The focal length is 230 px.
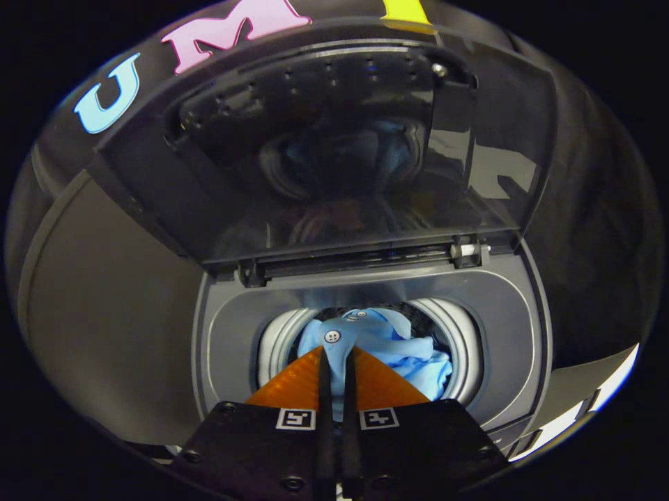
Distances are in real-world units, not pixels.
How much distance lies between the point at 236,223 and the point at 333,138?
12.3cm

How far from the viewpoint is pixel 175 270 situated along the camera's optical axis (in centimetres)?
24.7

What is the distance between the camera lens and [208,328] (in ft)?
0.76

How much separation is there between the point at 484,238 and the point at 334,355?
0.628 feet

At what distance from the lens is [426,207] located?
17.4cm

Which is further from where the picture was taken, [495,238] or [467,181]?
[495,238]

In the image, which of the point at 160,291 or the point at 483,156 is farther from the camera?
the point at 160,291

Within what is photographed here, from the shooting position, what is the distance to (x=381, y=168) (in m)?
0.14

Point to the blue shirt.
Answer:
[375, 347]

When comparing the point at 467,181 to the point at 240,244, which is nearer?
the point at 467,181

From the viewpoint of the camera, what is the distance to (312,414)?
6.1cm

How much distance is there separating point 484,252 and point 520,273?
0.173ft

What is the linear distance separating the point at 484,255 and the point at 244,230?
0.777 ft

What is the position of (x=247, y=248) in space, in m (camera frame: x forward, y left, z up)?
(0.228, 0.092, 0.003)

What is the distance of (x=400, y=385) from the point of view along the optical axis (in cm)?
8.4

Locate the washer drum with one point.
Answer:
(461, 347)

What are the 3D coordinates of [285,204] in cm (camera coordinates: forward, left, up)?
(17.5, 3.9, 4.2)

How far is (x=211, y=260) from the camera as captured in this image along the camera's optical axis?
24.8 centimetres

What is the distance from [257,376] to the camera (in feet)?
0.82
